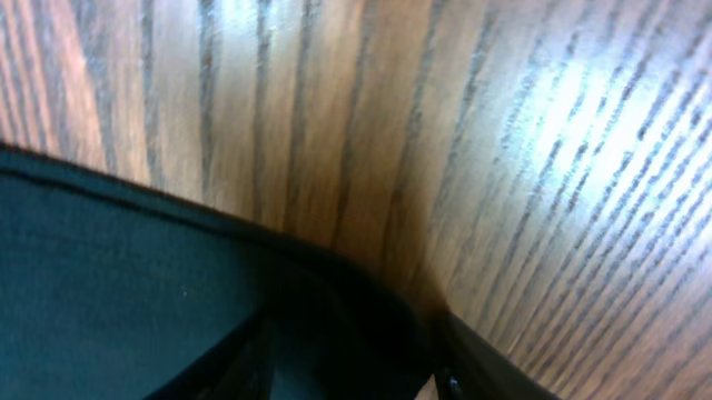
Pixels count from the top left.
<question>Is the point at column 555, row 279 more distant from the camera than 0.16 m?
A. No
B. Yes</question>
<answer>A</answer>
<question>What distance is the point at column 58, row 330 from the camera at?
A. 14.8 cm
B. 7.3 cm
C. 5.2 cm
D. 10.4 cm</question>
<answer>D</answer>
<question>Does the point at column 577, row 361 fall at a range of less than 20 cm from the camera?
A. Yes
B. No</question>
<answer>A</answer>
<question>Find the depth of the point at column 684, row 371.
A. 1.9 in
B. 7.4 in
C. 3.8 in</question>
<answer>C</answer>
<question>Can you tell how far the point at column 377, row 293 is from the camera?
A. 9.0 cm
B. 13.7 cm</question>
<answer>A</answer>
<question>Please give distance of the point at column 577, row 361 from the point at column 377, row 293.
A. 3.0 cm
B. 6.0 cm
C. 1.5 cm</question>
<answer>B</answer>
